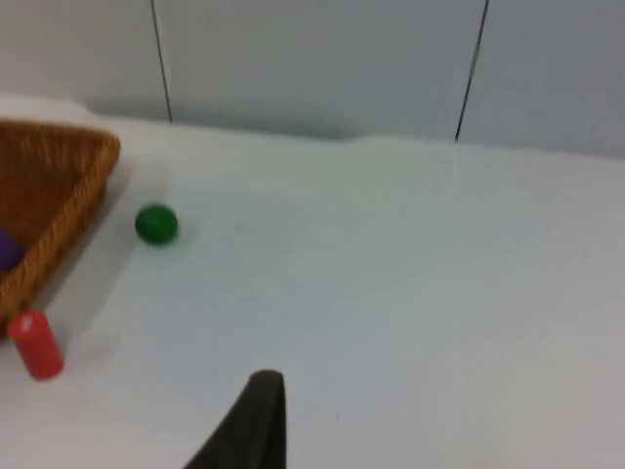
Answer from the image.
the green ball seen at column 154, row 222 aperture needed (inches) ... 1.6
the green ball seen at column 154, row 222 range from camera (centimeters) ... 61.1
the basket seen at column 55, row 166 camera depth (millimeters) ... 705
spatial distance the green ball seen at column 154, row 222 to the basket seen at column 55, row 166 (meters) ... 0.183
